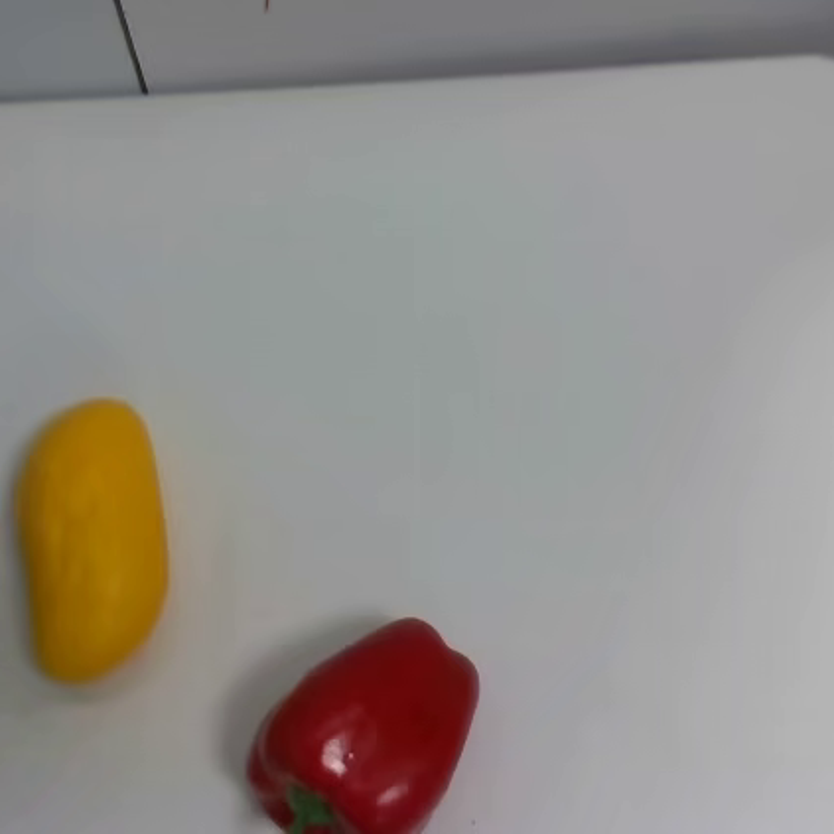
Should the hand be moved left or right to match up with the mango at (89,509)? Left
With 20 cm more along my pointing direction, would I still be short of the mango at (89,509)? Yes
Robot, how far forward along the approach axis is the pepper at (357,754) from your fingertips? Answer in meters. 0.23 m
